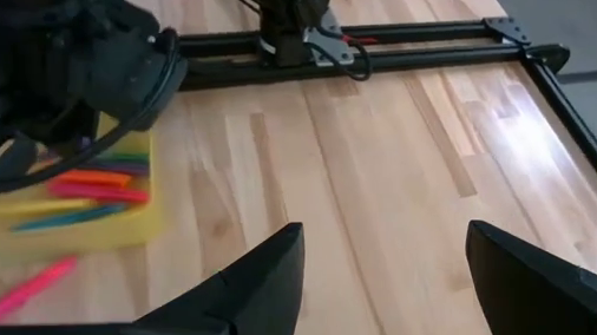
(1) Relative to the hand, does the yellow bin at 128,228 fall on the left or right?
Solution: left
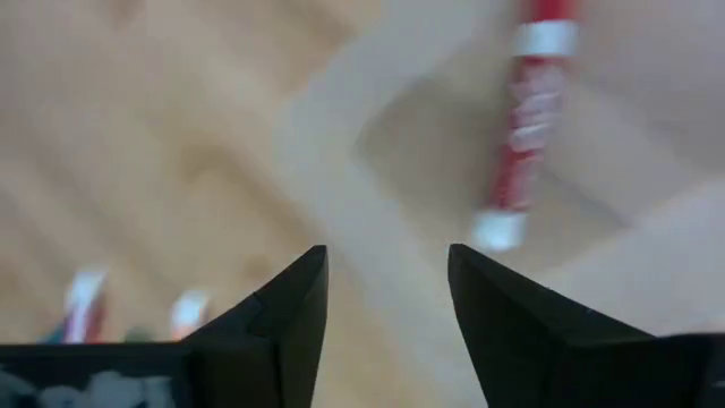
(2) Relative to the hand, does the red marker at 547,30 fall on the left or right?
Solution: right
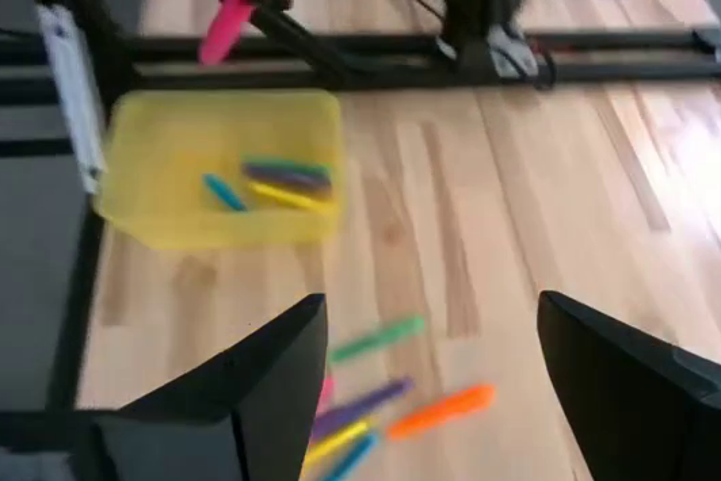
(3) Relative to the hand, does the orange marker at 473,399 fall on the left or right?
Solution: right
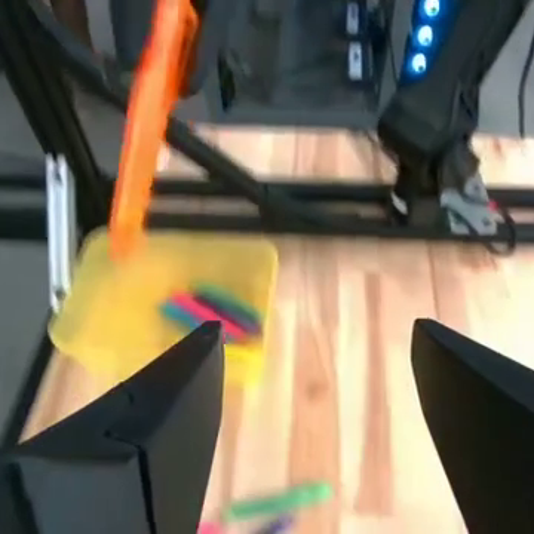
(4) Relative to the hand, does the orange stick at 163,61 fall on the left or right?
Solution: left
